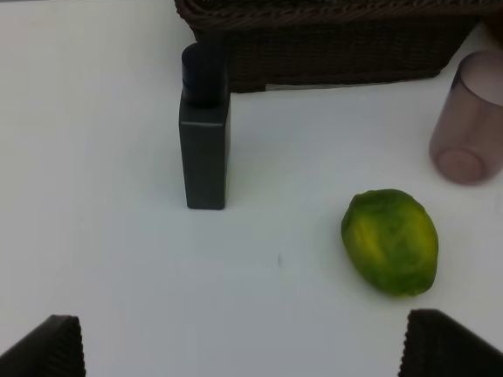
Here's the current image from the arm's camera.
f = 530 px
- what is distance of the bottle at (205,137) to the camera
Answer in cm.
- Roughly 37.2 cm.
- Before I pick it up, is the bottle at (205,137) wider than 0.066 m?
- No.
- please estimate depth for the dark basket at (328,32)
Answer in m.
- Roughly 0.481 m.
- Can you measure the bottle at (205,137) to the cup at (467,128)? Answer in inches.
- Roughly 8.3 in.
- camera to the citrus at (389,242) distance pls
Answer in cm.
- Roughly 37.9 cm.
